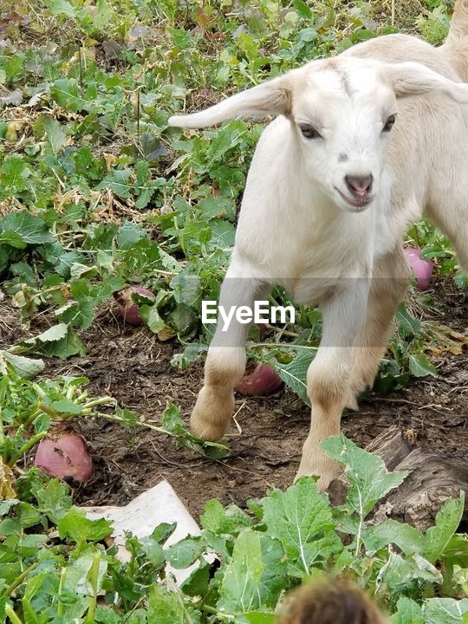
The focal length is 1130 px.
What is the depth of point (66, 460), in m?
3.988
